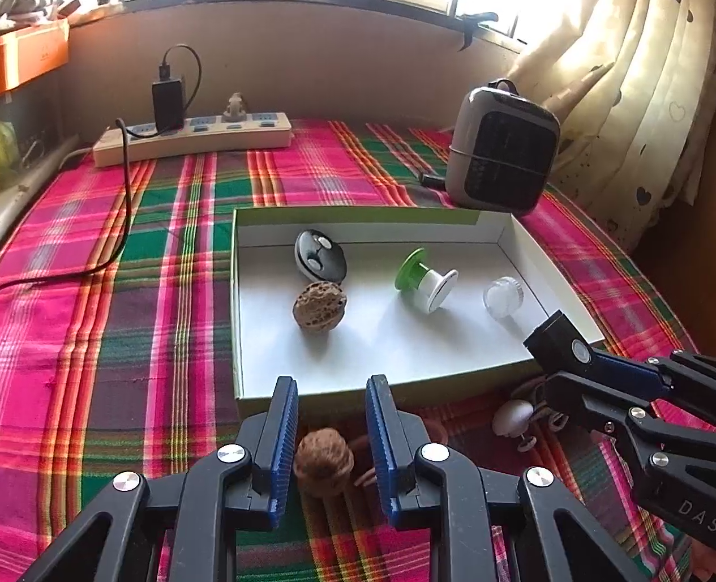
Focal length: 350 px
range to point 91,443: 128 mm.
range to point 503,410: 172 mm.
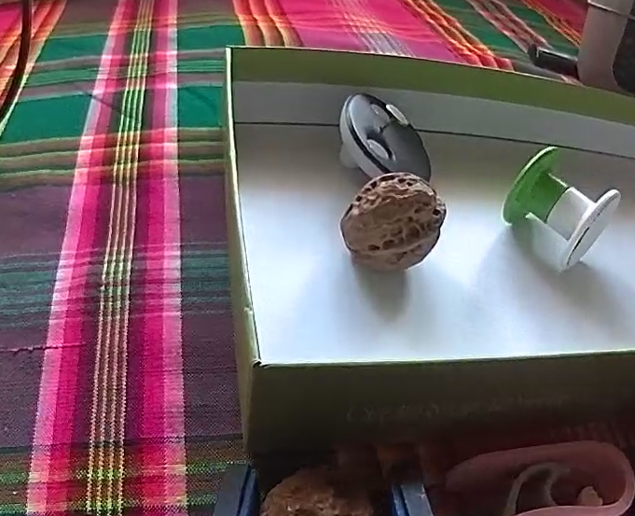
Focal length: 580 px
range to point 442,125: 240 mm.
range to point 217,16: 318 mm.
